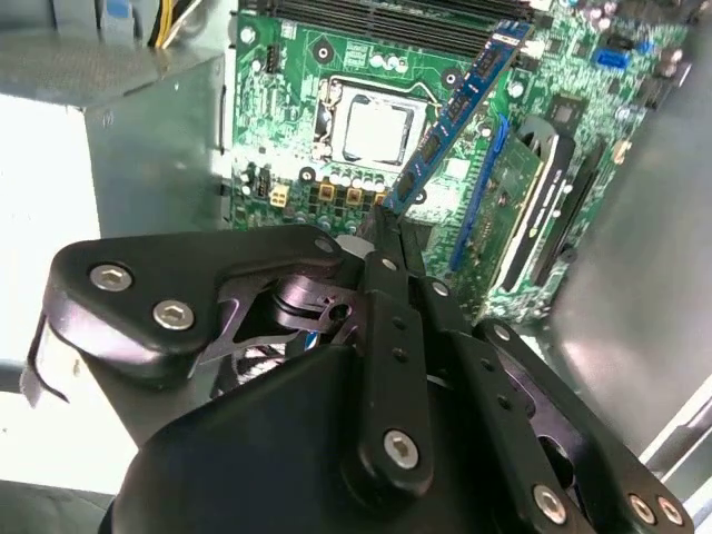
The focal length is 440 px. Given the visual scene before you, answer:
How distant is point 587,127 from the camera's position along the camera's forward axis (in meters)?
0.264

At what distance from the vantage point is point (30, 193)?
5.76 inches

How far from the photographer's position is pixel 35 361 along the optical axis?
81mm

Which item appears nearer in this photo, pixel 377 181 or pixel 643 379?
pixel 643 379

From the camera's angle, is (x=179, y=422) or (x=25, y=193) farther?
(x=25, y=193)

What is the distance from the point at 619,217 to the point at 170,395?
28.4 cm

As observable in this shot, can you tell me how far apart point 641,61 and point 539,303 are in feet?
0.559

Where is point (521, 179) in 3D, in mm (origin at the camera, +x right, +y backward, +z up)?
(85, -225, 43)

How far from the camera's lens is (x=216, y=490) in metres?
0.055

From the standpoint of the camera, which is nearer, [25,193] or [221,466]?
[221,466]

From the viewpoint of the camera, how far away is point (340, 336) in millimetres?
110

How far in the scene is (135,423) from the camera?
6.7 cm

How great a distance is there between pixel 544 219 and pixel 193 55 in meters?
0.207

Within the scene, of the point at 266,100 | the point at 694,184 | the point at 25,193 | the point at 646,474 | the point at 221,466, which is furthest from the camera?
the point at 266,100

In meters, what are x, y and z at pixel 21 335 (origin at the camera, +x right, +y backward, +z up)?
(-0.138, -0.180, -0.030)

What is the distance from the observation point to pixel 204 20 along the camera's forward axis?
0.827 feet

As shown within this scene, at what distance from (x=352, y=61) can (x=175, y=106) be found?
105 mm

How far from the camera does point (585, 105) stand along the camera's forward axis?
25.8 cm

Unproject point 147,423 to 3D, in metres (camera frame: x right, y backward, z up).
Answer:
(-0.032, -0.068, -0.025)

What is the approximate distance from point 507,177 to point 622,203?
0.088m

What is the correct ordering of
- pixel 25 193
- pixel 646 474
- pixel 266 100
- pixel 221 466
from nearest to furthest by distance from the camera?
pixel 221 466 < pixel 646 474 < pixel 25 193 < pixel 266 100

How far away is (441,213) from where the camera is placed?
0.984 ft

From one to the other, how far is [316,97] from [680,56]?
0.199 meters
